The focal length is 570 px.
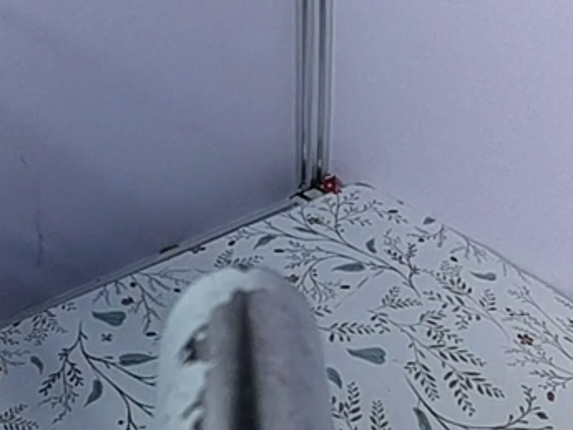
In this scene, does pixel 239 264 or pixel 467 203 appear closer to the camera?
pixel 239 264

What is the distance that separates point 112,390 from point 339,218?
320 mm

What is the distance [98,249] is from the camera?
0.584 metres

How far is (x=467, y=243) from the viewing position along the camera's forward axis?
0.584m

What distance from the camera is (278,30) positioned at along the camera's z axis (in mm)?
626

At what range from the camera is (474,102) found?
1.750 feet

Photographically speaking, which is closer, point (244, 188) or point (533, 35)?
point (533, 35)

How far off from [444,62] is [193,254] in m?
0.319

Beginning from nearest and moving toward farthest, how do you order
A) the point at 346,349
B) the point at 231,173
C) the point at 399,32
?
the point at 346,349 → the point at 399,32 → the point at 231,173

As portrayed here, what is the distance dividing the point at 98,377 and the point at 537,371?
355 millimetres

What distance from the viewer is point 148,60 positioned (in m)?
0.535

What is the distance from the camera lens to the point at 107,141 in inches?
21.28

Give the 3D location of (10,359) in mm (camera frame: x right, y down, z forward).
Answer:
(-232, 119, 427)

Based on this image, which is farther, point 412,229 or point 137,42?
point 412,229

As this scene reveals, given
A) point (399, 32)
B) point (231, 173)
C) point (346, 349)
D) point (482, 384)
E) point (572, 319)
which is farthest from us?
point (231, 173)

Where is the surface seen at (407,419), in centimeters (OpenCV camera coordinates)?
(9.0, 14.5, 38.5)

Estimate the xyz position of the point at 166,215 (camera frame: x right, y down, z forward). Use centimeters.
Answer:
(-13.4, -0.1, 62.6)

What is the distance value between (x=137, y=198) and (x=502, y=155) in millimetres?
378

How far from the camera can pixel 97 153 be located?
0.538 meters

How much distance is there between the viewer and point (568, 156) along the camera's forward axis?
472 mm

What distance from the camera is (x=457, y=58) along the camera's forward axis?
0.531 metres

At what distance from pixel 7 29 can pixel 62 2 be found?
55mm

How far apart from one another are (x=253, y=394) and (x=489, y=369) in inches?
16.08
